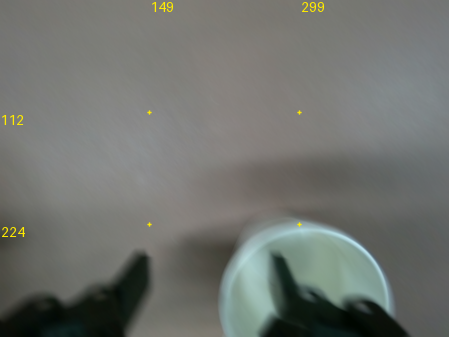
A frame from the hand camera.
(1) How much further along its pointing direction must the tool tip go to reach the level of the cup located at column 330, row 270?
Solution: 2.4 centimeters
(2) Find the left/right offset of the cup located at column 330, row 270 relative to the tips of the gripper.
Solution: right by 8.2 centimeters
